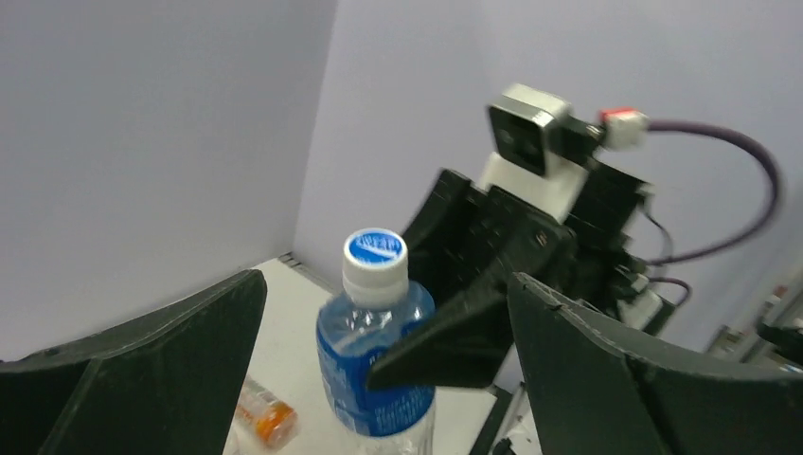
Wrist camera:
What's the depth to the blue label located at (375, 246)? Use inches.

The camera is 7.3 in from the blue label located at (375, 246).

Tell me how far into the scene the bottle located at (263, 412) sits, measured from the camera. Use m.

Roughly 0.685 m from the viewpoint.

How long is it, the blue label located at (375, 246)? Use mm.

I'd say 24 mm.

